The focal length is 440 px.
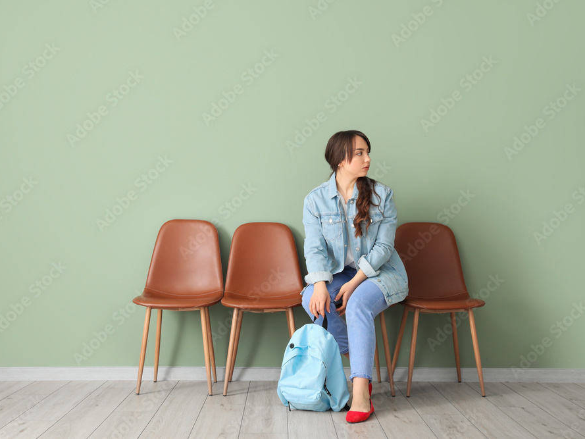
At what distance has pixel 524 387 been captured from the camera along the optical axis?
2.34 metres

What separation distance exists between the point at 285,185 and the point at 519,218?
52.3 inches

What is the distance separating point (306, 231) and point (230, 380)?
0.93 metres

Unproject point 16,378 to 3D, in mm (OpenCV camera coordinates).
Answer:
(-1542, 886, 2386)

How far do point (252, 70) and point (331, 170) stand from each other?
72 centimetres

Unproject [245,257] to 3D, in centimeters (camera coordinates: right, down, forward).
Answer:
(-26, 21, 239)

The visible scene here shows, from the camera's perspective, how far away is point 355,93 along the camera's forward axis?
2458 mm

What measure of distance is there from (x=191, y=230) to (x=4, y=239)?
107 centimetres

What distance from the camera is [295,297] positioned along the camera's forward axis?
7.48ft

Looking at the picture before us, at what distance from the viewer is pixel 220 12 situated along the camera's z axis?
8.00ft

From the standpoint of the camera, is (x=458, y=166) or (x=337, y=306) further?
(x=458, y=166)

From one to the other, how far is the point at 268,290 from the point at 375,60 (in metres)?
1.41

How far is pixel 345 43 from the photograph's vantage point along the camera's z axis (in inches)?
96.4

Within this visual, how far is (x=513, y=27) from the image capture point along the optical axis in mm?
2466

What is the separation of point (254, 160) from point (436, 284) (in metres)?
1.21

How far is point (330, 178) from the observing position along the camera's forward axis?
7.27 feet

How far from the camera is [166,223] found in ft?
7.94

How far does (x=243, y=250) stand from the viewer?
240 cm

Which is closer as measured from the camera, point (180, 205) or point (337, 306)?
point (337, 306)

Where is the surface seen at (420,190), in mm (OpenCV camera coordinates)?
(723, -164, 2486)
